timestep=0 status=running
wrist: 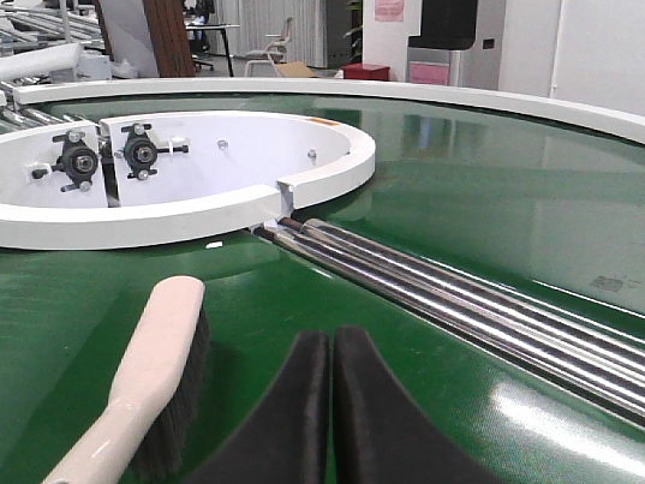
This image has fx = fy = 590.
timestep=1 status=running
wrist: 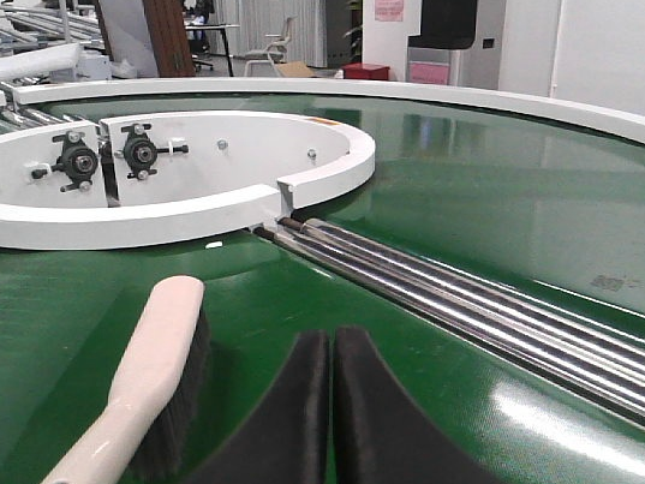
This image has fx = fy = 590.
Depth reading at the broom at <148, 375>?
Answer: 32.8 cm
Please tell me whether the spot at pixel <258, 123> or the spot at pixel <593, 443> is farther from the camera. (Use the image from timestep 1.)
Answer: the spot at pixel <258, 123>
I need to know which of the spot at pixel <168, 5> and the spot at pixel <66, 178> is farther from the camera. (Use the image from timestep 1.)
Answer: the spot at pixel <168, 5>
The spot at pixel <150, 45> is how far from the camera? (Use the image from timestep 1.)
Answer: 200.9 cm
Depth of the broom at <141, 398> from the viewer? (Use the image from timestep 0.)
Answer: 30.6 cm
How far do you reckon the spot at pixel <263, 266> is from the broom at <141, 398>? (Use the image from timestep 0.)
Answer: 29.6 cm
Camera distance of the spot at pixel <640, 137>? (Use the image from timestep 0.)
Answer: 105.6 cm
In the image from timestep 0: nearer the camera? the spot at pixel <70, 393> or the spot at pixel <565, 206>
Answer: the spot at pixel <70, 393>
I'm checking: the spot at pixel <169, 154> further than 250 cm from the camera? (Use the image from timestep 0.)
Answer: no
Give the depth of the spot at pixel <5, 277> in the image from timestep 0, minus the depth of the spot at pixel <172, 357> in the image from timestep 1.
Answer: 22.5 cm
